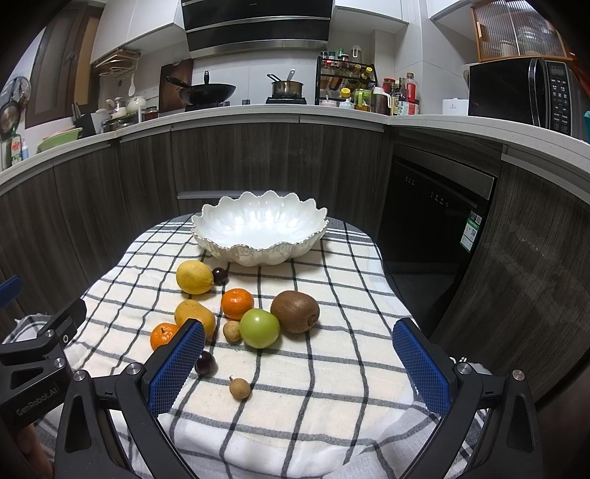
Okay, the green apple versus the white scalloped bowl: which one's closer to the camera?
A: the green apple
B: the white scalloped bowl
A
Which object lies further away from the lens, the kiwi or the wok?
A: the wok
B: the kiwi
A
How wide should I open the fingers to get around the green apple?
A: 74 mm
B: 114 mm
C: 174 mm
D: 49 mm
D
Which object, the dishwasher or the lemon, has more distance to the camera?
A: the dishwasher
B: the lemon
A
